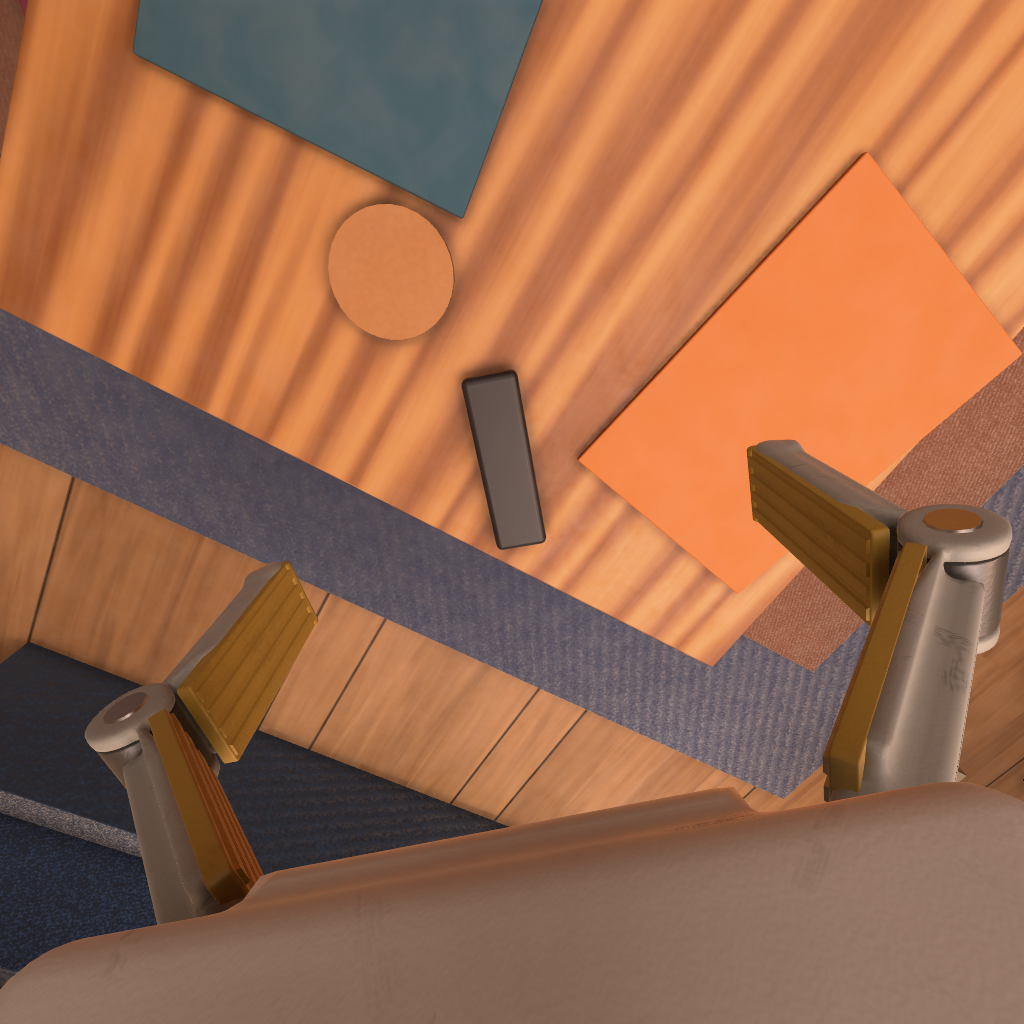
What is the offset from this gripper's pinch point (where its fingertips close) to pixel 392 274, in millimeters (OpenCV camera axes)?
(-98, -199, 264)

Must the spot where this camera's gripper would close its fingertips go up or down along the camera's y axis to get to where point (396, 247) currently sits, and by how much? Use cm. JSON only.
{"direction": "up", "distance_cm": 21.7}

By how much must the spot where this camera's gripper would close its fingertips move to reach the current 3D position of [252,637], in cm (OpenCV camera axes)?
(-7.2, 2.6, -2.5)

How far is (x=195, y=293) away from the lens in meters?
0.452

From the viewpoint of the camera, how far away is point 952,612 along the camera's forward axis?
0.092m

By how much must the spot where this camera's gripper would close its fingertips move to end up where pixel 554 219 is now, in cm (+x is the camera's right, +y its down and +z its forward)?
(3.2, -24.1, 26.0)

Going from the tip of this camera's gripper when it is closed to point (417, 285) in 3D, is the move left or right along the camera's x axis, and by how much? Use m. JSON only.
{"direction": "left", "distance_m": 0.078}

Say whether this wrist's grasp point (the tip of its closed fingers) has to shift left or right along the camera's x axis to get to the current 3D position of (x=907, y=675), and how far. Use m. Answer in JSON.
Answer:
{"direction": "right", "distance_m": 0.053}

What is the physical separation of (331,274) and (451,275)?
9.6cm

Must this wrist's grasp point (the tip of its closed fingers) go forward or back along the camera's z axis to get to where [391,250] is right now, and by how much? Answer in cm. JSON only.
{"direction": "forward", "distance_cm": 25.7}

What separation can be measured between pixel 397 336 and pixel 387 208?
9.4 cm

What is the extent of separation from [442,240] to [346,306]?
9.5cm

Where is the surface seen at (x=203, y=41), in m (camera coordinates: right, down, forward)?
(-0.215, -0.327, 0.379)

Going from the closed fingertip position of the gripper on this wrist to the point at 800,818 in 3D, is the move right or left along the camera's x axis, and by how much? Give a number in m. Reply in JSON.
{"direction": "right", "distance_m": 0.022}

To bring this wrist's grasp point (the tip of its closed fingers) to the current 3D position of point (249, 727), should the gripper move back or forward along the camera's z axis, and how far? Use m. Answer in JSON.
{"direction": "back", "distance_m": 0.036}

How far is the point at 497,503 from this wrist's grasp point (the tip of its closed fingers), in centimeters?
34.1

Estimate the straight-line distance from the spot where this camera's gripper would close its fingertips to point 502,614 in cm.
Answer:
100.8

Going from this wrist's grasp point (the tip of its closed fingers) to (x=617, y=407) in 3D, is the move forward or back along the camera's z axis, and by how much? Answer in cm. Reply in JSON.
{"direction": "forward", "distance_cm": 32.2}

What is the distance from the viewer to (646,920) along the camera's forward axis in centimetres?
4.1

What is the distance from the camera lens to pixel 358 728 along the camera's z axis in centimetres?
130.2
